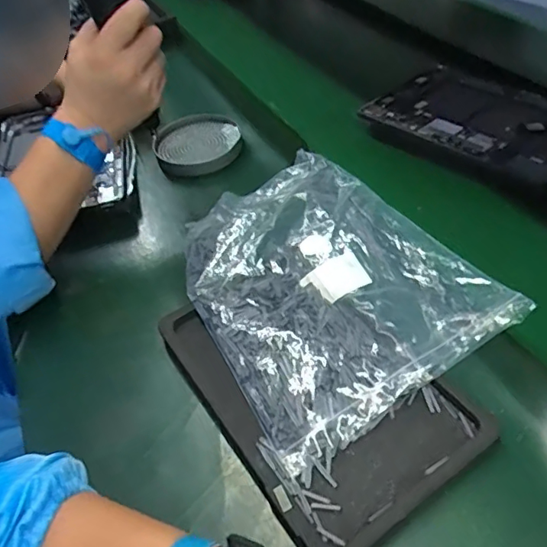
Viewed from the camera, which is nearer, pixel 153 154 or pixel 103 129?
pixel 103 129

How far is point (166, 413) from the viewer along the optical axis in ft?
1.36

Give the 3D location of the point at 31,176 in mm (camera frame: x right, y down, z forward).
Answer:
(-228, -91, 481)

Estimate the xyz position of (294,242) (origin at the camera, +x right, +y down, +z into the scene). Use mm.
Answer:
(21, -30, 501)

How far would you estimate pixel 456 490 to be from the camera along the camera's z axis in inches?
13.71

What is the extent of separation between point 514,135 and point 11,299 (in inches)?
22.49

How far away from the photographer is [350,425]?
367 mm

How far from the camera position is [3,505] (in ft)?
0.92

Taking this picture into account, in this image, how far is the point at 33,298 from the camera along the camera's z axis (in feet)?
1.57

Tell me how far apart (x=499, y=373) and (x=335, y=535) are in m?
0.19

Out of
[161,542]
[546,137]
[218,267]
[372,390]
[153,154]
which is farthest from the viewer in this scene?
[153,154]

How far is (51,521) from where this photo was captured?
0.29m

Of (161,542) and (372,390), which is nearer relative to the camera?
(161,542)

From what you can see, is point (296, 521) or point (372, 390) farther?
point (372, 390)

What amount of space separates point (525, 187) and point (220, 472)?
16.62 inches

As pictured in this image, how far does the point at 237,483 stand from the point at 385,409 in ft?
0.39

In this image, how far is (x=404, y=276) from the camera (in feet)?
1.49

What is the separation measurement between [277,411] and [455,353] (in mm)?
140

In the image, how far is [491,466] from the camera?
35.5cm

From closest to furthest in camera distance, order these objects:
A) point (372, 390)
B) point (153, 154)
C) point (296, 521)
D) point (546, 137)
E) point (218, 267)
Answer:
point (296, 521), point (372, 390), point (218, 267), point (546, 137), point (153, 154)

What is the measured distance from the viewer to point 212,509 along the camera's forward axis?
1.167 ft

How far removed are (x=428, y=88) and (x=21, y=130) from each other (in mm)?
560

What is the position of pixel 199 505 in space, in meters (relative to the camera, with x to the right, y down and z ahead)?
(-0.052, 0.163, 0.359)
